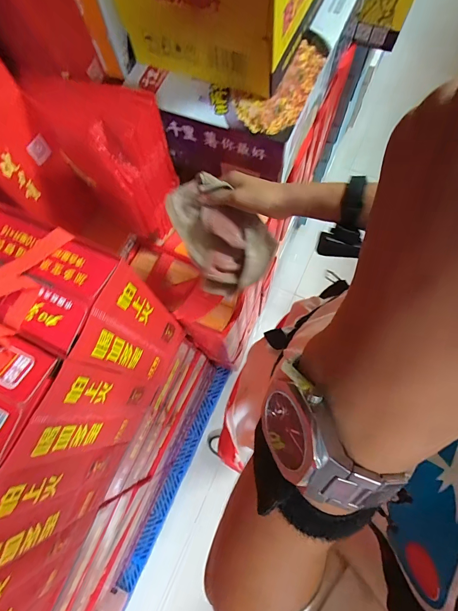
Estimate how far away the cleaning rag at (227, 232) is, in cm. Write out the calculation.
Opposite edges: (193, 179), (252, 285)
Actual size: about 20.3 cm
Apparent size = sqrt((252 - 193)^2 + (285 - 179)^2) = 121 px
Focal length: about 330 px
Depth = focal length * actual size / apparent size = 330 * 20.3 / 121 = 55.4 cm
